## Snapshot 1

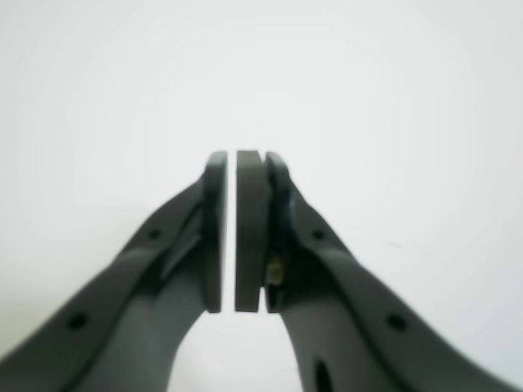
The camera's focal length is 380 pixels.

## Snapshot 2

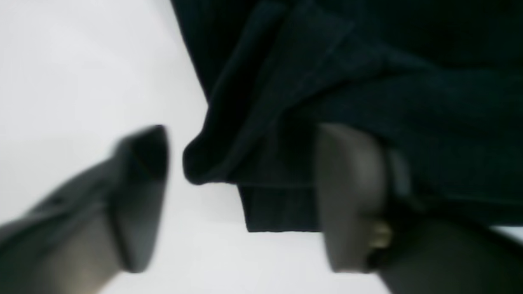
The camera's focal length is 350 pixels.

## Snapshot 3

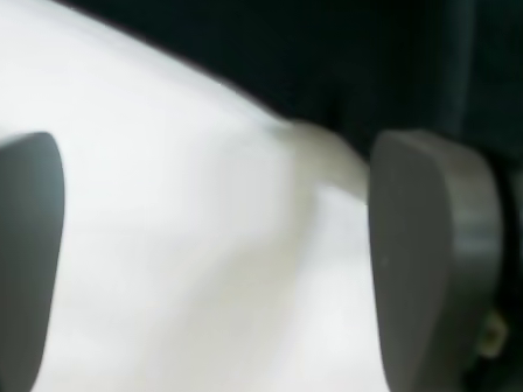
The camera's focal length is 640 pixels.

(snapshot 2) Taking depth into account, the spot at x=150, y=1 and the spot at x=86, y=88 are 56 mm apart.
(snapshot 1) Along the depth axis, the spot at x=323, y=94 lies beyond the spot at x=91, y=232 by 45 mm.
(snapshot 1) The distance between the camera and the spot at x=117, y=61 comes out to 261 mm.
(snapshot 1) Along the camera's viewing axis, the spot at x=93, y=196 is 200 mm out.
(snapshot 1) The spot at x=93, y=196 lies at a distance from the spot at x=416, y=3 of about 254 mm.
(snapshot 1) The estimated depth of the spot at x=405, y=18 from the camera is 266 mm.
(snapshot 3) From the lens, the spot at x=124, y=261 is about 148 mm away.
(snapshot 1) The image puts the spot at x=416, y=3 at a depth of 274 mm.
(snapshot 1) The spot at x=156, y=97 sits 240 mm from the camera.
